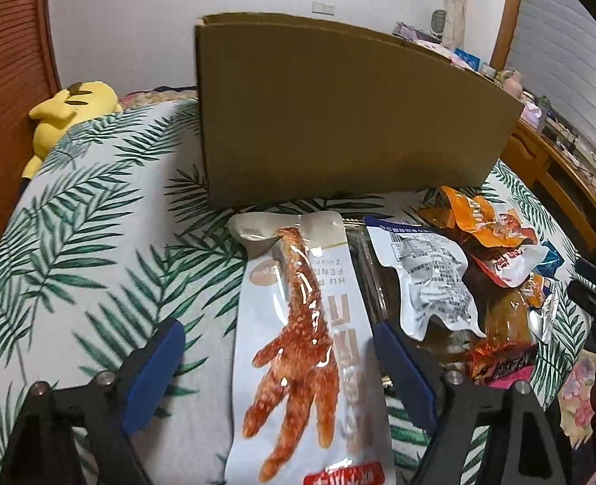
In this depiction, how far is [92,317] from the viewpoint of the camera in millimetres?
117

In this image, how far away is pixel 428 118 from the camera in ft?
0.544

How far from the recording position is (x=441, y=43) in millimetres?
1375

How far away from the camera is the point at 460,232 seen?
170mm

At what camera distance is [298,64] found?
0.378ft

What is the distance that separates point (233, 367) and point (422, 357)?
0.086m

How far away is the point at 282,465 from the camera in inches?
3.09

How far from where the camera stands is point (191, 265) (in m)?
0.151

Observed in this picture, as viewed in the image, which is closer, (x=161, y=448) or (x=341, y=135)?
(x=161, y=448)

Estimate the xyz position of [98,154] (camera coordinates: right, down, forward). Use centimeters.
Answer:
(-21.1, -9.6, 21.7)

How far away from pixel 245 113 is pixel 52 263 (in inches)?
6.63

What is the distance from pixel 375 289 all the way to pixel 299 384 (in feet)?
0.205

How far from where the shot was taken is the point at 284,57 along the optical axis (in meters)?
0.111

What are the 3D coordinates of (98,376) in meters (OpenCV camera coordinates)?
(-0.061, 0.042, 0.058)

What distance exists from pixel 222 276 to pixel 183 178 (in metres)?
0.103

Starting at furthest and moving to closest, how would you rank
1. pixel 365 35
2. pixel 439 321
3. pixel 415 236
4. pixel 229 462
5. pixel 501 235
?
pixel 365 35
pixel 501 235
pixel 415 236
pixel 439 321
pixel 229 462

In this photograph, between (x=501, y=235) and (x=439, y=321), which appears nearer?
(x=439, y=321)

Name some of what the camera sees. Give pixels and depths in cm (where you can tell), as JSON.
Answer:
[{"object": "yellow plush toy", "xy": [65, 110]}, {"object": "leaf-print bed cover", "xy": [87, 242], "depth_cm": 14.7}, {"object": "open cardboard box", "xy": [349, 119], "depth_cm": 15.3}]
